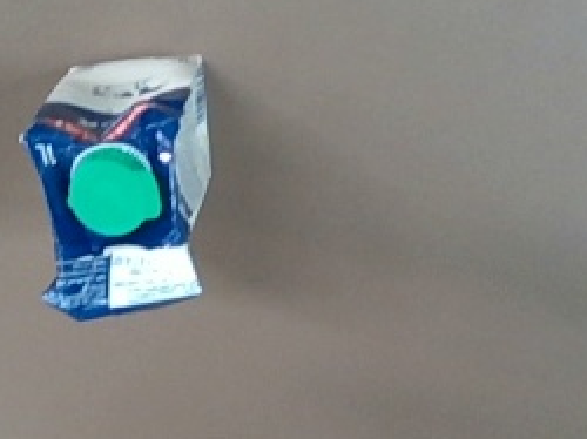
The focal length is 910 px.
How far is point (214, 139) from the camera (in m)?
0.528
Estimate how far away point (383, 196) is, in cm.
54.2
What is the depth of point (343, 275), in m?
0.562
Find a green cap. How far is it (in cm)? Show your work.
Pixel: (116, 188)
Edge pixels: (90, 146), (132, 230)
Size in pixels = sqrt((132 - 90)**2 + (230 - 146)**2) = 94 px
True size ~ 3.4 cm
Distance from the camera = focal length * true size / size in pixels = 910 * 3.4 / 94 = 32.9 cm
